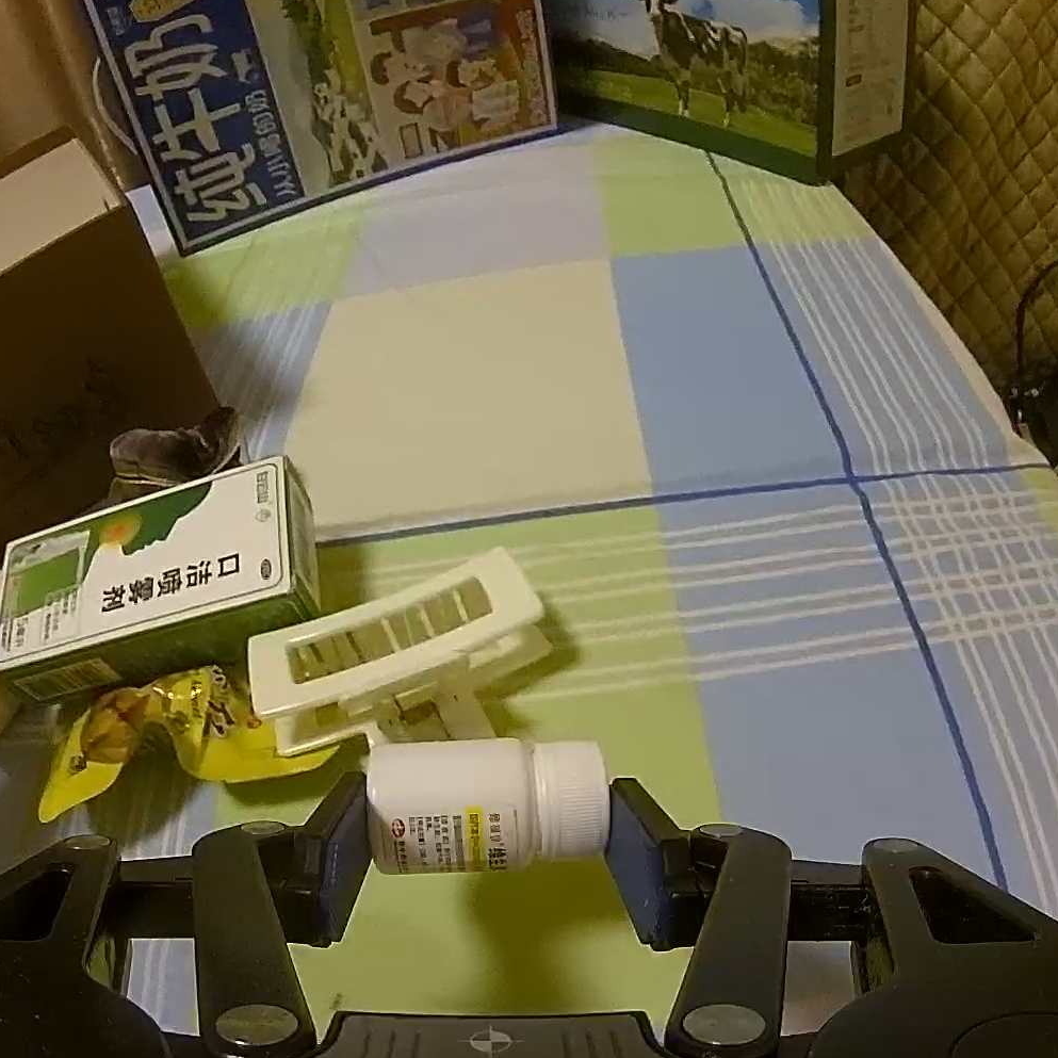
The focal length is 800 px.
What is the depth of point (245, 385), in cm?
36.5
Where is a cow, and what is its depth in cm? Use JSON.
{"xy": [687, 42], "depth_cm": 39.9}
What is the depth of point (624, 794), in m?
0.129
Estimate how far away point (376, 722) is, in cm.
22.4
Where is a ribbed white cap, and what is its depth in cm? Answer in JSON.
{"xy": [571, 801], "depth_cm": 13.5}
